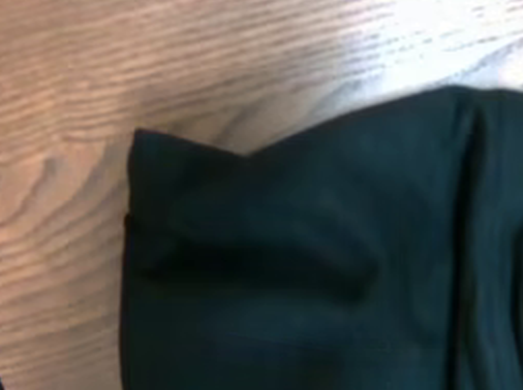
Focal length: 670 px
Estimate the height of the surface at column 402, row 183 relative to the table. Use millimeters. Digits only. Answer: 24
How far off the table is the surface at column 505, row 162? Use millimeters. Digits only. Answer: 34
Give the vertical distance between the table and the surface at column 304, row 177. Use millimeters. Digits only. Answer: 24
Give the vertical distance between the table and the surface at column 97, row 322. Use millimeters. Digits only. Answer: 0
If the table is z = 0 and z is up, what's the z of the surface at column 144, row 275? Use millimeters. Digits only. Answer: 23
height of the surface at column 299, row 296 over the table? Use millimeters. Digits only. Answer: 32
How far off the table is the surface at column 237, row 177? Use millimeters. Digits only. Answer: 19
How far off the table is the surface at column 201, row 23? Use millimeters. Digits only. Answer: 0
